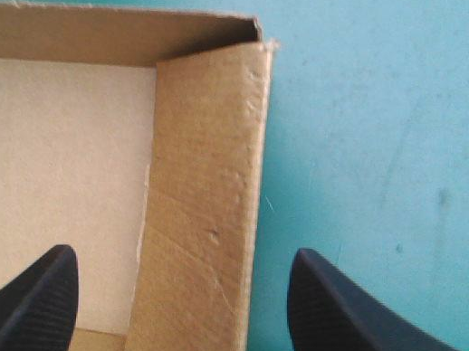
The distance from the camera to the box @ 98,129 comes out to 293mm.
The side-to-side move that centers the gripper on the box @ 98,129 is 54mm left.
